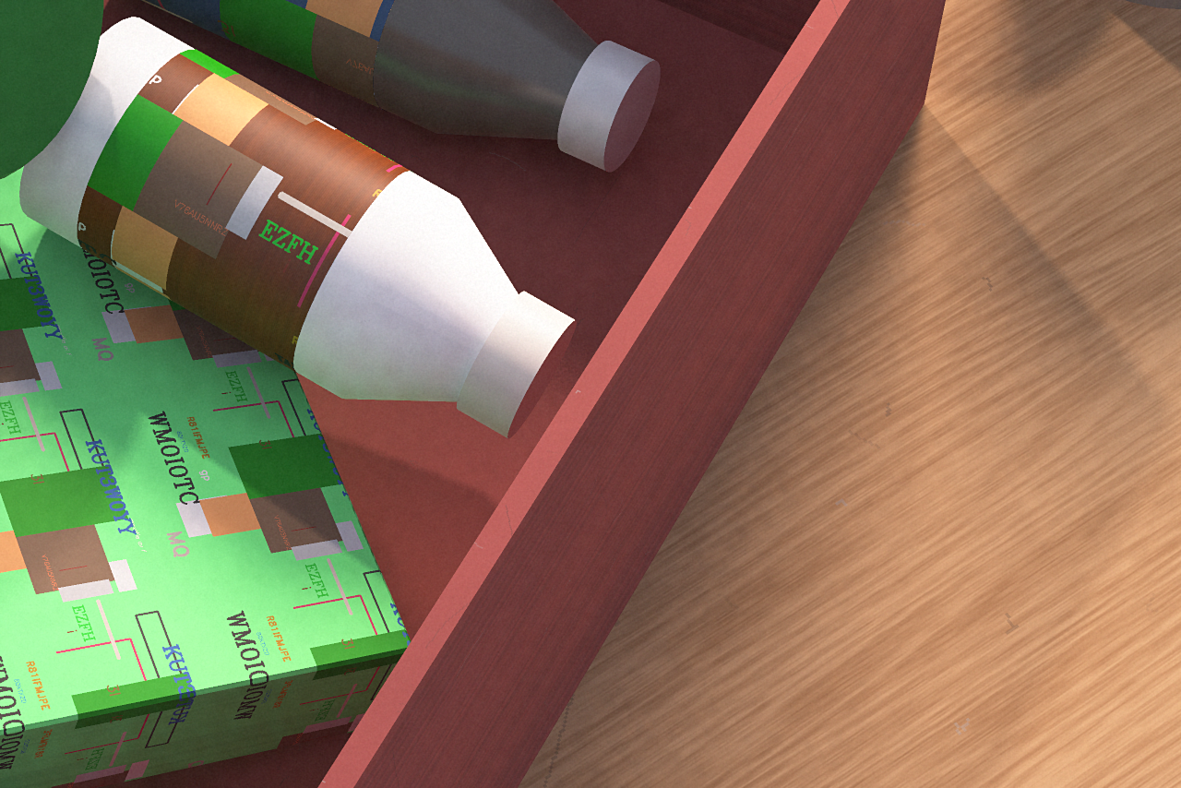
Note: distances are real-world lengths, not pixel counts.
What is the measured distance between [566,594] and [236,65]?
209 millimetres

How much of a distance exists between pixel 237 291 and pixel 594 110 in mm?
116

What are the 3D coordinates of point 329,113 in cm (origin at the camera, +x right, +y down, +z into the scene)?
(-6.8, -7.3, 65.5)

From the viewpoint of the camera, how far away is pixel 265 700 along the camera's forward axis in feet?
1.746

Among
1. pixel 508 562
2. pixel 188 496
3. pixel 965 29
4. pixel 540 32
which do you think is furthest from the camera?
pixel 965 29

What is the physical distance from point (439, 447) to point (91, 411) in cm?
9.2

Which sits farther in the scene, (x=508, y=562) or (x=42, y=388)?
(x=42, y=388)

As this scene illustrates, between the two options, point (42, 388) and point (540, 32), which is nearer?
point (42, 388)

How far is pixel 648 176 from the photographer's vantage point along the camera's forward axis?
646mm

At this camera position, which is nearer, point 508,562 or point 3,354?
point 508,562

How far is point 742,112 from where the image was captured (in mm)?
657

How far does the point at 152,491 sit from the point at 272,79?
0.517 ft

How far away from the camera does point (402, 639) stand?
542mm

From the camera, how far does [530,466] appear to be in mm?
468

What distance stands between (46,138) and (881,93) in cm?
19.9

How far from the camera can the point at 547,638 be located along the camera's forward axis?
52.6 centimetres

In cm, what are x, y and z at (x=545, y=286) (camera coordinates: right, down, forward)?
(-1.1, -2.7, 62.9)

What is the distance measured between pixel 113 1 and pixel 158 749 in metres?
0.233

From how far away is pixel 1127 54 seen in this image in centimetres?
67.2

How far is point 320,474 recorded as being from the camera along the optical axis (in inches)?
22.08

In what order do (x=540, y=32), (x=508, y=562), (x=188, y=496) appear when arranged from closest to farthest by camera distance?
1. (x=508, y=562)
2. (x=188, y=496)
3. (x=540, y=32)

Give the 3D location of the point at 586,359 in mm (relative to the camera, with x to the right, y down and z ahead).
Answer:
(-1, -8, 618)

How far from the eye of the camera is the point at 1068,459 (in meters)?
0.609
